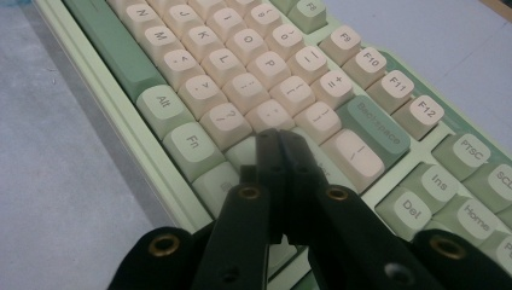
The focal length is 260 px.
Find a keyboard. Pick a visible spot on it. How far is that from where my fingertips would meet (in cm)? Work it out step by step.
Where the fingertips would meet: at (276, 160), depth: about 11.2 cm
Keyboard: at (205, 71), depth: about 13.1 cm
Forward = object depth - fingertip depth = 13.1 - 11.2 = 1.9 cm
Right of the fingertips: about -3.4 cm
Down from the fingertips: about -4.3 cm
Total distance = sqrt(forward^2 + right^2 + down^2) = sqrt(1.9^2 + (-3.4)^2 + (-4.3)^2) = 5.8 cm
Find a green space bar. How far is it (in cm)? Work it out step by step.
Position in the image: (134, 70)
Edges: (99, 53), (128, 32)
Size in the image = sqrt((128 - 99)^2 + (53 - 32)^2) = 36 px
Physical size: about 1.8 cm
Depth = focal length * physical size / size in the image = 260 * 1.8 / 36 = 13.0 cm
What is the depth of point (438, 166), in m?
0.12
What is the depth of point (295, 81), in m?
0.13
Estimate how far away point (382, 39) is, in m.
0.22
